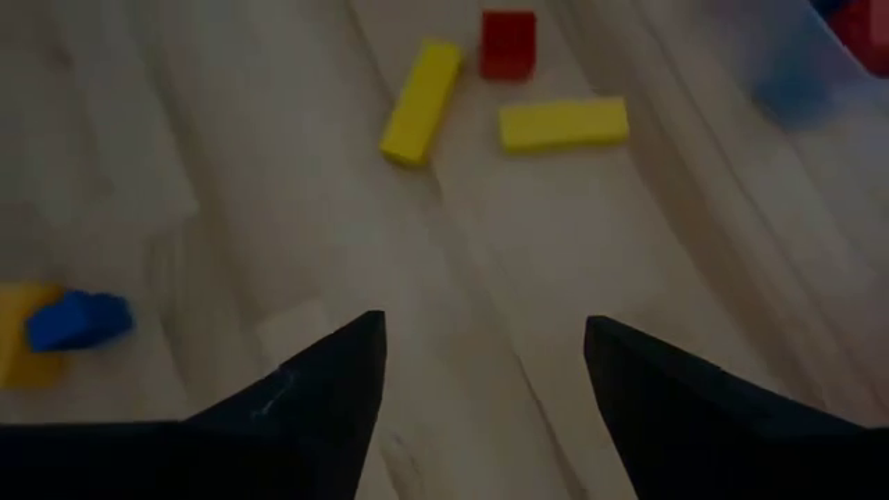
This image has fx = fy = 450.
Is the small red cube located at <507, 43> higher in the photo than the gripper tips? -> yep
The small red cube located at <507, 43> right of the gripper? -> yep
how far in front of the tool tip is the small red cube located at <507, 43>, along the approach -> 18.8 cm
